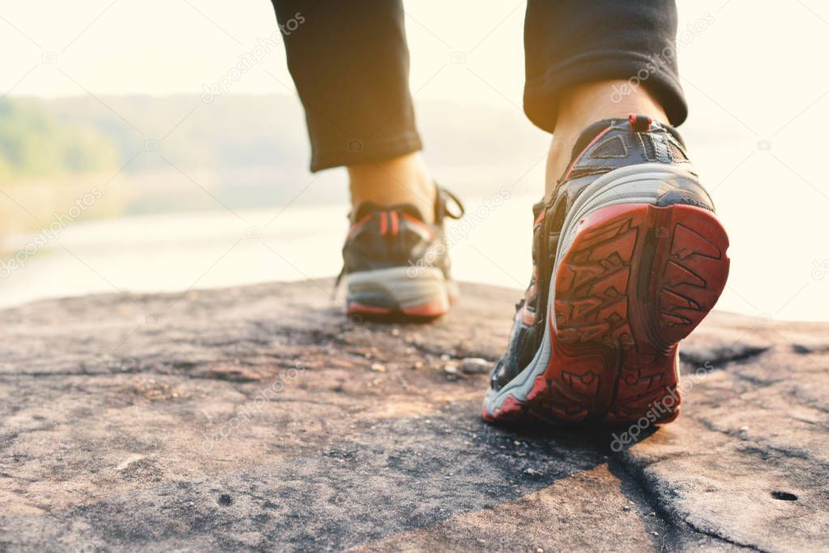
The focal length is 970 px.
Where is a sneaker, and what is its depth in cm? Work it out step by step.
Position in the image: (612, 285)
Opposite edges: (565, 421), (667, 125)
Size in pixels = √((667 − 565)² + (421 − 125)²) = 313 px
True size ≈ 20.0 cm
Depth = focal length × true size / size in pixels = 970 × 20.0 / 313 = 62.0 cm
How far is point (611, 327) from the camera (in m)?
0.615
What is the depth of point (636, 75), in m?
0.663
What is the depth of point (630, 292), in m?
0.600
